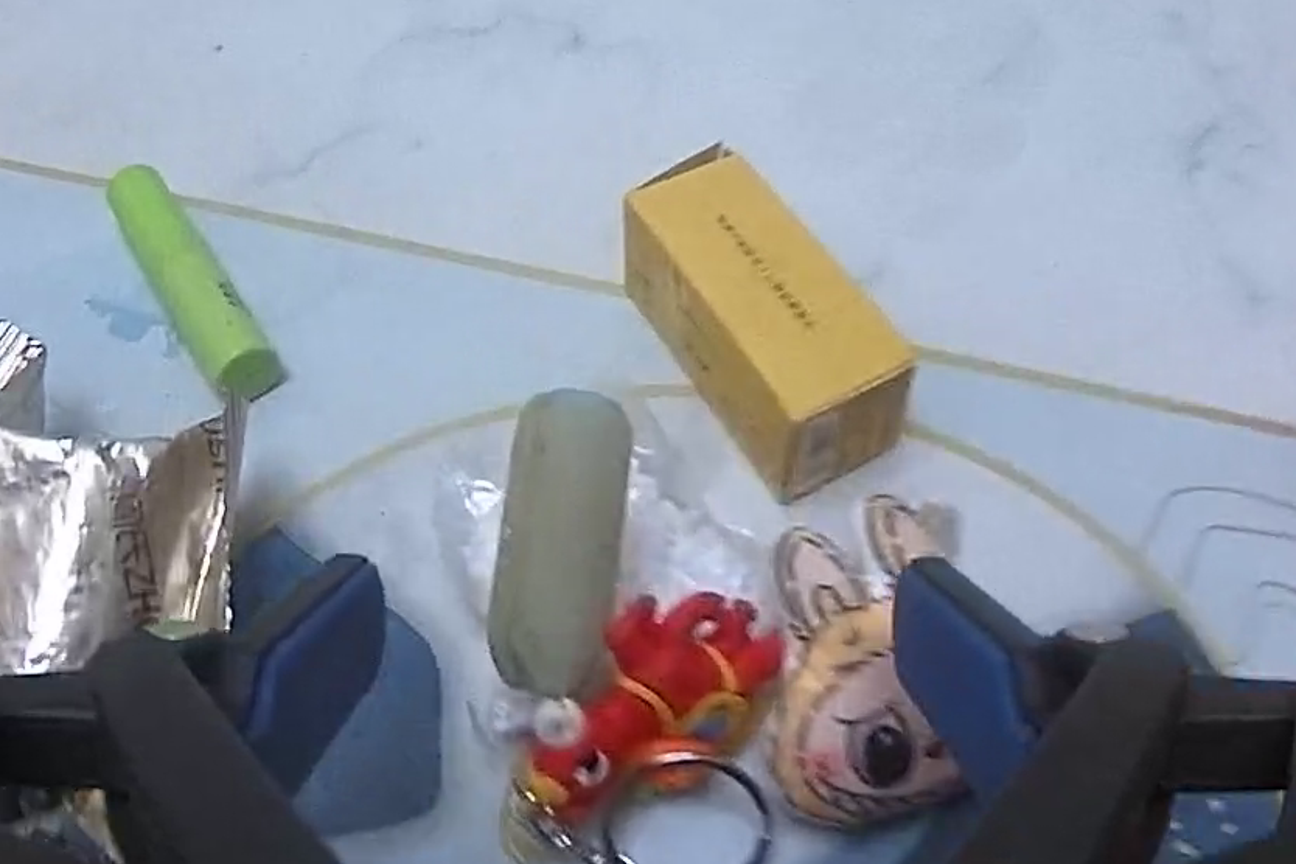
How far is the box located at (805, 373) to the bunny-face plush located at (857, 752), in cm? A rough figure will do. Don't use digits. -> seven centimetres
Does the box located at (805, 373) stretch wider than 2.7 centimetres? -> yes
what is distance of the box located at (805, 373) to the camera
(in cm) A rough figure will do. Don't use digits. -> twenty-two centimetres
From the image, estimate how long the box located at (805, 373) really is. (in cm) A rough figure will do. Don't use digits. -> eight centimetres
